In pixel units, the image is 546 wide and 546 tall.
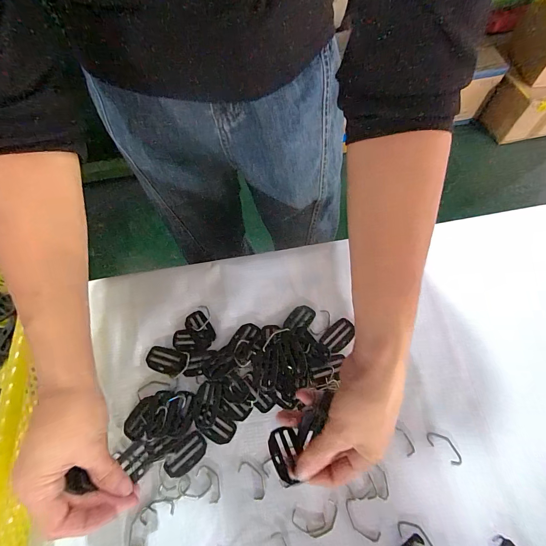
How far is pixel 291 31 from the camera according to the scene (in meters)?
0.330

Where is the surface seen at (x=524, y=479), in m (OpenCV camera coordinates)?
(0.251, 0.206, 0.319)

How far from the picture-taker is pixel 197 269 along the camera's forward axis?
1.394 feet

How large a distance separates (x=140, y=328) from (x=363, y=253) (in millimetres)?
283

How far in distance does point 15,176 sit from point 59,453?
0.202 m

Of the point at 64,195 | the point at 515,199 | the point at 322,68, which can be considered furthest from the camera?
the point at 515,199

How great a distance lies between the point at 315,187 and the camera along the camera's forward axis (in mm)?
475

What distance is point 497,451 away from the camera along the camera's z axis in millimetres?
329

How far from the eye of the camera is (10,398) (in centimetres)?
27.9

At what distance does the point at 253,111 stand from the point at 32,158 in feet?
0.730

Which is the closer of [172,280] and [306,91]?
[306,91]

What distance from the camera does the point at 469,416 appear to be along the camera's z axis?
34.3 centimetres

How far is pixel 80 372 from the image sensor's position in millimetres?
249

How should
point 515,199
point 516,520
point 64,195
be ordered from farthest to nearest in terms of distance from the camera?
point 515,199 → point 516,520 → point 64,195

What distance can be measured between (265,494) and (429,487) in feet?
0.533

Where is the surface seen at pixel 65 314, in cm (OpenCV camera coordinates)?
(-16.3, 3.3, 25.0)

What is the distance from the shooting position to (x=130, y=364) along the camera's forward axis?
37.1 centimetres

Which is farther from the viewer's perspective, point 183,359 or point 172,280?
point 172,280

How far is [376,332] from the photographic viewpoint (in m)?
0.240

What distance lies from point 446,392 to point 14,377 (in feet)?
1.413

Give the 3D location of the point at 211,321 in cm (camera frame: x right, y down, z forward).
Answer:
(-7.6, 6.0, 39.2)

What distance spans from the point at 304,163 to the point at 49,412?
1.265ft
